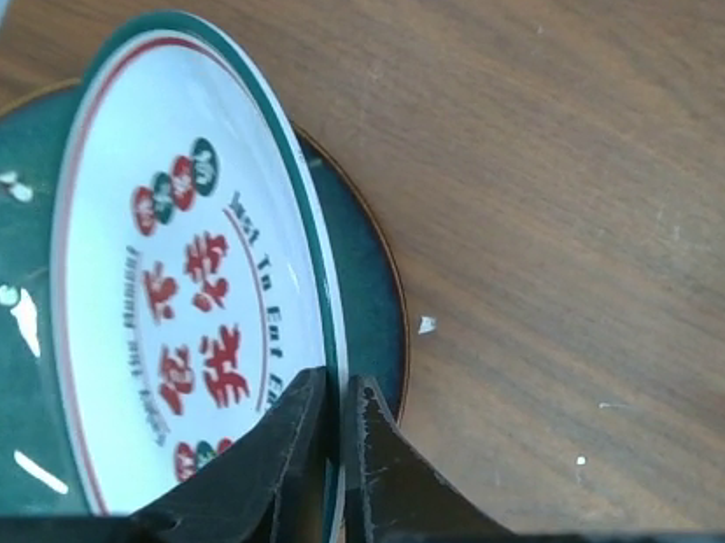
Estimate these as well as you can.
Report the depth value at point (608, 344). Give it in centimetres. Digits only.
28.3
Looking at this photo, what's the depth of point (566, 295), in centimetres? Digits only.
28.3
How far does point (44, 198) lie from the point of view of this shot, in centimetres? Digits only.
28.0
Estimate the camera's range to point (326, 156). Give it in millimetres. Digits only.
282
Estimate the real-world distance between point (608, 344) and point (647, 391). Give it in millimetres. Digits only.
26
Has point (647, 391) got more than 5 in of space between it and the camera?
Yes.
